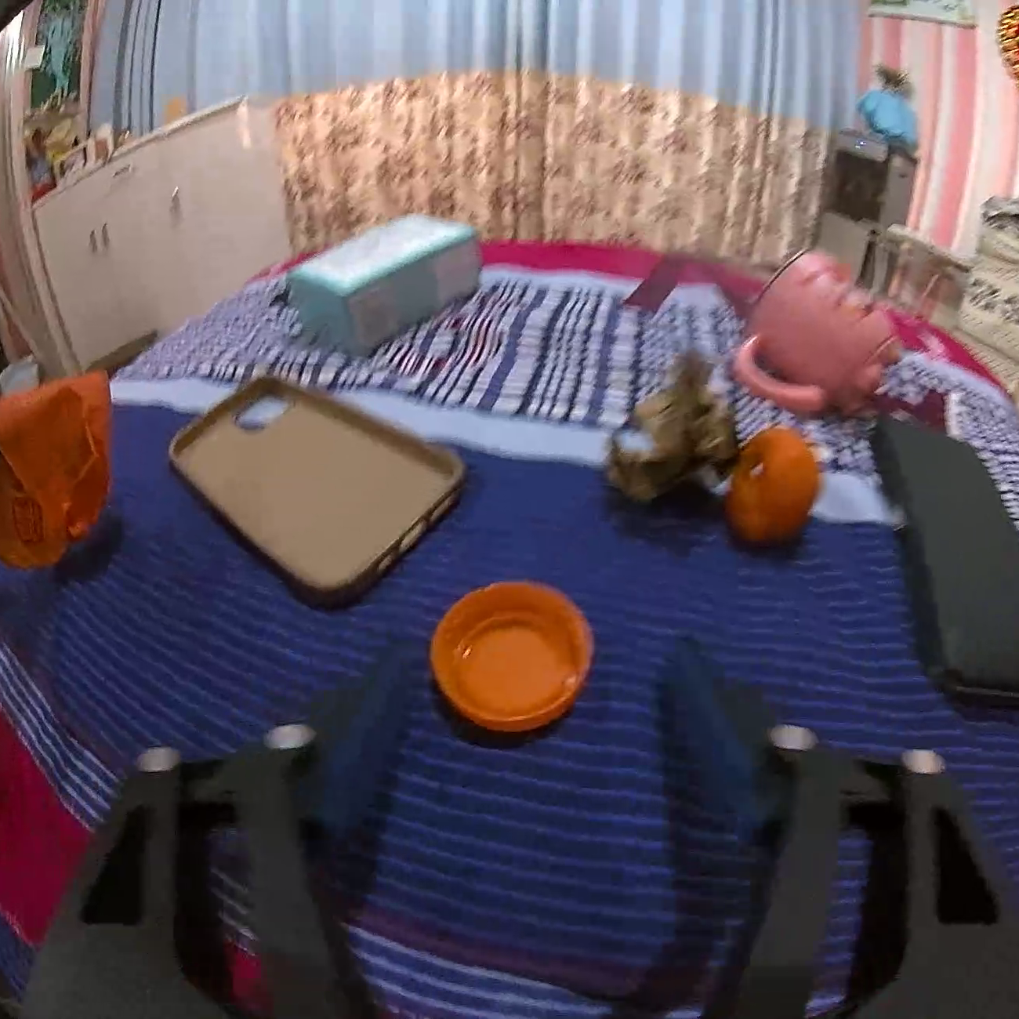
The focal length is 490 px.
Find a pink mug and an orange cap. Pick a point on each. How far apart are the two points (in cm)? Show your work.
Pink mug: at (823, 341), depth ≈ 19.6 cm
Orange cap: at (512, 654), depth ≈ 12.5 cm
Gap across the image ≈ 19.0 cm
Depth gap = 19.6 - 12.5 = 7.1 cm
Straight-line distance = √(gap across the image² + depth gap²) = √(19.0² + 7.1²) = 20.3 cm
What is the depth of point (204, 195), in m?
1.064
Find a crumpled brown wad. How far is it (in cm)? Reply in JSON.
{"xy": [673, 439], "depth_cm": 15.6}
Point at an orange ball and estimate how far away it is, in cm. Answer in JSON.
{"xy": [772, 486], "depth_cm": 14.7}
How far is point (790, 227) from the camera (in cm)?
210.5
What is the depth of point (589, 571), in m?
0.151
